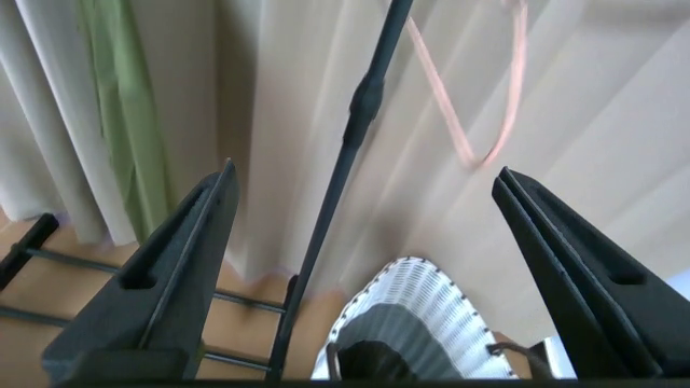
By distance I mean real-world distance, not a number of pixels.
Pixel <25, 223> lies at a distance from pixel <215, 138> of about 61.7 cm.
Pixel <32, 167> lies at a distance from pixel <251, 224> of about 48.4 cm.
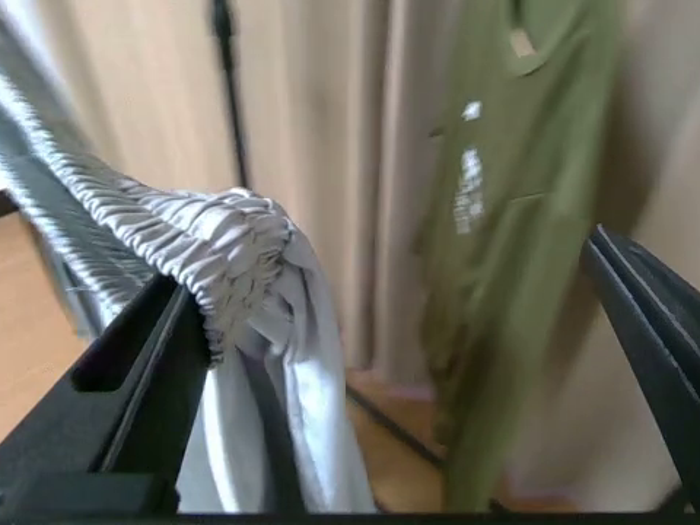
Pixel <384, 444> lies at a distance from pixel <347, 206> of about 50.4 cm.
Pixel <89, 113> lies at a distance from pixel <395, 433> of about 106.1 cm.
